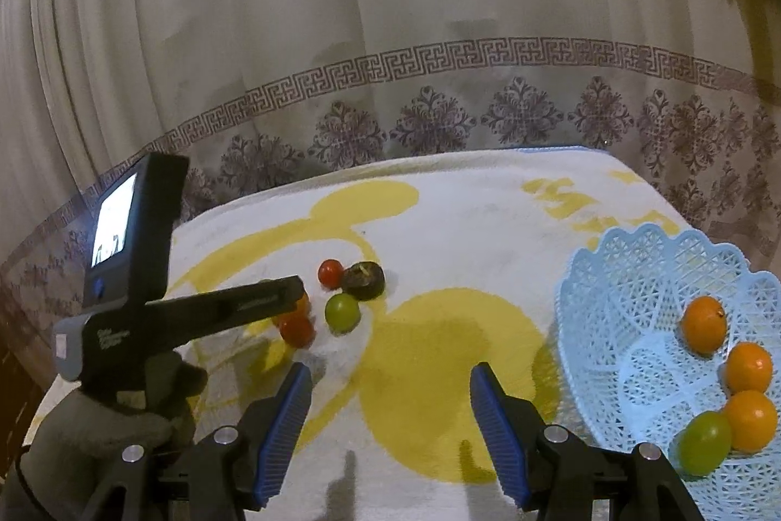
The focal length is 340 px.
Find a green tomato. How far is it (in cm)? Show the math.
Position in the image: (341, 310)
Edge pixels: (338, 293), (346, 332)
Size in the image = √((346 - 338)² + (332 - 293)²) = 40 px
Real size ≈ 3.1 cm
Distance from the camera = focal length · real size / size in the image = 340 · 3.1 / 40 = 26.4 cm
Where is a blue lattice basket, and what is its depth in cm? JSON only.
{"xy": [635, 382], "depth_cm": 15.8}
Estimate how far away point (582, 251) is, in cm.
17.7
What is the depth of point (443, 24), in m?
0.397
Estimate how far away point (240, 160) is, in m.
0.573
